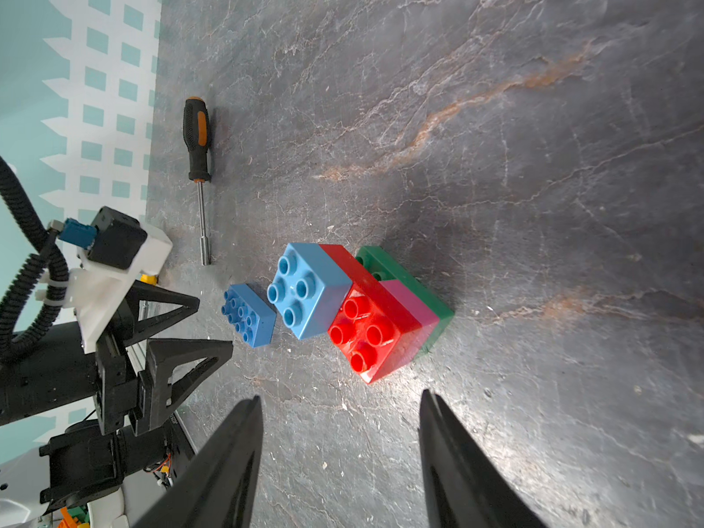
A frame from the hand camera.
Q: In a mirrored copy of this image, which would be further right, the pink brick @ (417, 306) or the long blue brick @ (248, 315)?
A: the long blue brick
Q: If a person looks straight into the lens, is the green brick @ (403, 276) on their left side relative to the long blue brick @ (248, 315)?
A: yes
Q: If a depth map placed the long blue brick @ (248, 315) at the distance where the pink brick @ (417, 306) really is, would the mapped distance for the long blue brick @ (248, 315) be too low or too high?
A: too low
